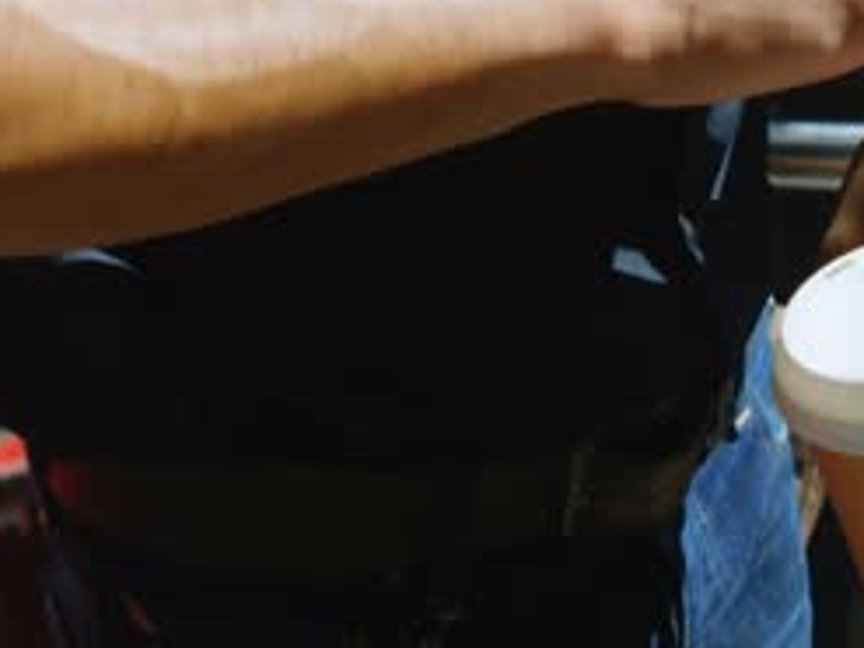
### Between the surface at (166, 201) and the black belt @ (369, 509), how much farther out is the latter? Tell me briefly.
18.1 cm.

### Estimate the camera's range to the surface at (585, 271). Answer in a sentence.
I'd say 110.7 cm.

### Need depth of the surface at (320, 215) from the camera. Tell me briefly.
Maybe 106.1 cm.

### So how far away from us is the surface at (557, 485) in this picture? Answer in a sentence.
The depth is 113.0 cm.

